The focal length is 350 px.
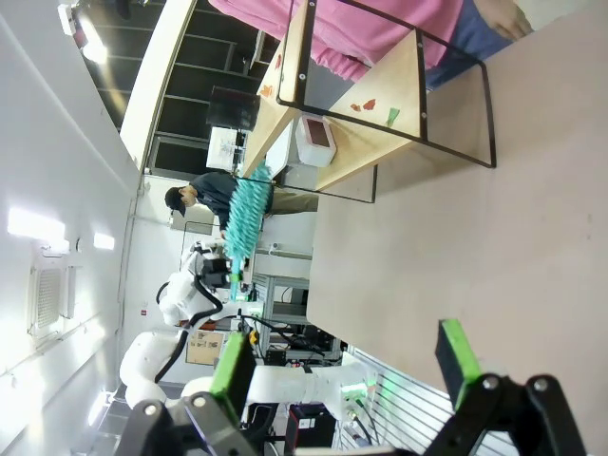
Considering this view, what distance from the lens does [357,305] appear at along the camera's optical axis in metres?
0.916

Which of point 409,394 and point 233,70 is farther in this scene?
point 233,70

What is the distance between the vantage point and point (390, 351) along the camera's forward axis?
705mm

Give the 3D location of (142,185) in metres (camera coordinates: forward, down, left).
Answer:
(5.489, -0.877, 2.652)

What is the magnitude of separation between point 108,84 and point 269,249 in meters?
4.805

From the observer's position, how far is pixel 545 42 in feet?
1.165

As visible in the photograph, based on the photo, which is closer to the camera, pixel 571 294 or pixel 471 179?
pixel 571 294

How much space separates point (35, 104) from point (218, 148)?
362.1 cm

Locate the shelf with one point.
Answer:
[380, 133]

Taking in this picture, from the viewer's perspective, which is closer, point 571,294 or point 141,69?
point 571,294

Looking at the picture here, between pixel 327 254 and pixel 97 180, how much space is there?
3476 mm

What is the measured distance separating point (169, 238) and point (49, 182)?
10.178 ft

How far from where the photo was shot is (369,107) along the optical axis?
57.2cm

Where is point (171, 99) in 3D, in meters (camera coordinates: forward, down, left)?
(5.652, -2.494, 2.268)

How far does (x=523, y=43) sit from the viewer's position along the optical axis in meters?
0.401

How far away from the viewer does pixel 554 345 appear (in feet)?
1.049

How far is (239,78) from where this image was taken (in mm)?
5780

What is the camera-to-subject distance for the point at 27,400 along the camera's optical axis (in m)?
1.919
